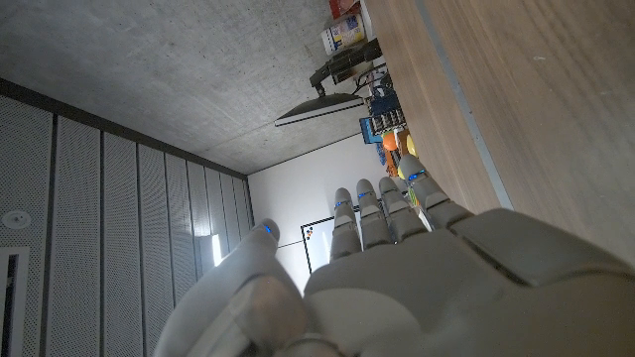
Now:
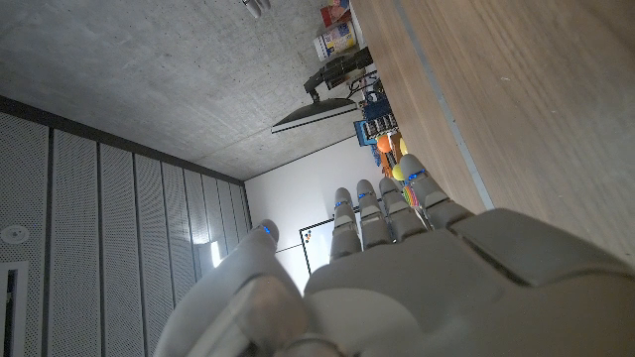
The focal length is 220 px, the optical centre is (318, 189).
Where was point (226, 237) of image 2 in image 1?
[228, 233]
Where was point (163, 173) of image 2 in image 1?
[166, 164]
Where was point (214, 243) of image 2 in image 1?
[216, 236]
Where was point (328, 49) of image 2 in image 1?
[336, 42]
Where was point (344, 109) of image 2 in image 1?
[350, 104]
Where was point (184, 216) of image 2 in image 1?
[186, 209]
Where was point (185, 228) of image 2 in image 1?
[186, 222]
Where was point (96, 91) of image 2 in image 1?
[100, 79]
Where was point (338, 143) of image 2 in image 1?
[343, 140]
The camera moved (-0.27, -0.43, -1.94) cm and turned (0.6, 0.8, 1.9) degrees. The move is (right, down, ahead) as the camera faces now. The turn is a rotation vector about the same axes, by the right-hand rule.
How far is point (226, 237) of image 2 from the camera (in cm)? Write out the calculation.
In image 1: (228, 233)
Lens distortion: small
With the camera's turn undone = (228, 233) rotated by (-0.6, -0.8, -1.9) degrees = (226, 239)
Parallax in y = 239 − 237 = 2 px, too small to triangulate
Depth by eye ≈ 207.9 cm
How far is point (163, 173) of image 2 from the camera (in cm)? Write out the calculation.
In image 1: (166, 164)
Lens distortion: small
With the camera's turn undone = (166, 164) rotated by (-0.6, -0.8, -1.9) degrees = (161, 171)
Parallax in x = 161 − 163 = -2 px, too small to triangulate
Depth by eye ≈ 166.5 cm
